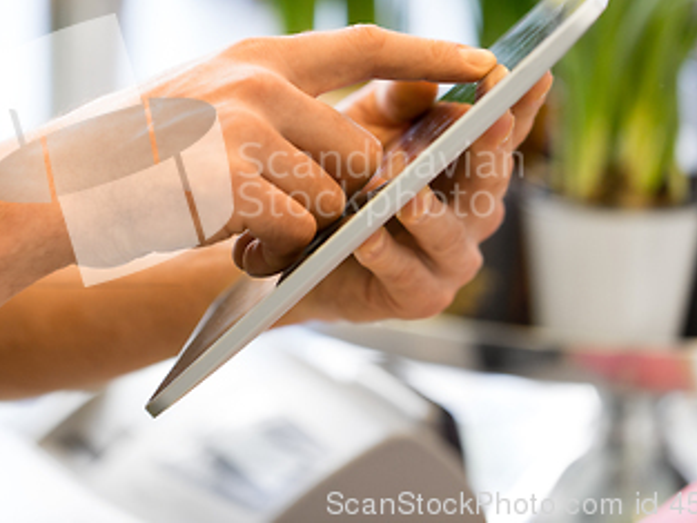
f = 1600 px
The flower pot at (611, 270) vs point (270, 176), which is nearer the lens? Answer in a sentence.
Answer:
Of the flower pot at (611, 270) and point (270, 176), nearest the camera position is point (270, 176).
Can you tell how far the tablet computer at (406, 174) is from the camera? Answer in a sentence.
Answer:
The tablet computer at (406, 174) appears at a camera distance of 58.6 cm.
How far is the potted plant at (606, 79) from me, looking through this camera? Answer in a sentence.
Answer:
In this image, the depth of the potted plant at (606, 79) is roughly 121.2 cm.
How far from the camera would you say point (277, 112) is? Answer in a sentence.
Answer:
Along the camera's viewing axis, point (277, 112) is 62.2 cm out.
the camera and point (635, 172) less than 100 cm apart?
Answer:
Nope
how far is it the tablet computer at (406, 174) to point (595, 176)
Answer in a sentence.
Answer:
The distance of the tablet computer at (406, 174) from point (595, 176) is about 66.1 cm.
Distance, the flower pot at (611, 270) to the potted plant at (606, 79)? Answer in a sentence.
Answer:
As the crow flies, the flower pot at (611, 270) to the potted plant at (606, 79) is 14.7 cm.
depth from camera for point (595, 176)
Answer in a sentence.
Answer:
Looking through the camera, point (595, 176) is about 121.2 cm away.
